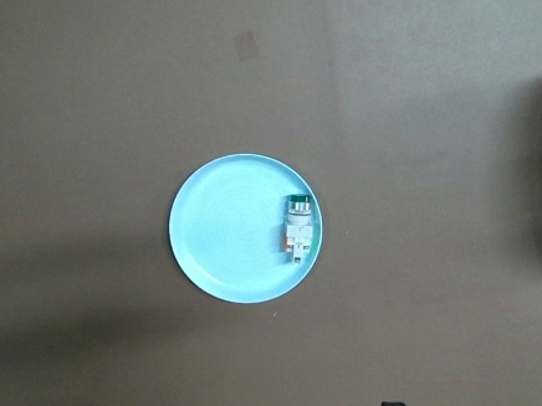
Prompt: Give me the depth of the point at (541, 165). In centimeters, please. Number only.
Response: 58.9

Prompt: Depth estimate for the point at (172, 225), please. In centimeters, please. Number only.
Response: 58.7

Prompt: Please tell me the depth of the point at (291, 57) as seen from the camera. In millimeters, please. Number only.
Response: 567

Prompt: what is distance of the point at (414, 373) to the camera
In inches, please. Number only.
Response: 24.8

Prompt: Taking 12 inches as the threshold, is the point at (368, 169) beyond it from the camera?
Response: yes

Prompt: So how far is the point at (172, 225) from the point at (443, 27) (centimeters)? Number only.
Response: 39.2

